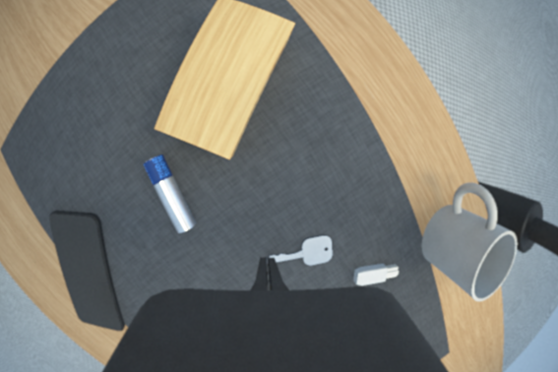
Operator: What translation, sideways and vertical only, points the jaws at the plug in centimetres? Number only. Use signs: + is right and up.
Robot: +11.0, -4.9
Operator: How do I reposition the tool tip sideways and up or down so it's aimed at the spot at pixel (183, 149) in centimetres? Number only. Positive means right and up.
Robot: -6.8, +7.1
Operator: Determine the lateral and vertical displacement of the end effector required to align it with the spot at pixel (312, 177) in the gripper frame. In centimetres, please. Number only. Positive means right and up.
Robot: +4.0, +4.5
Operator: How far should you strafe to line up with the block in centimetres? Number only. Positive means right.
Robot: -2.8
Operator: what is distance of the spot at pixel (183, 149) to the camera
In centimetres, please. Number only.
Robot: 19.3
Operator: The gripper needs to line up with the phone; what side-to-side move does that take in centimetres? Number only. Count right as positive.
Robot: -19.2
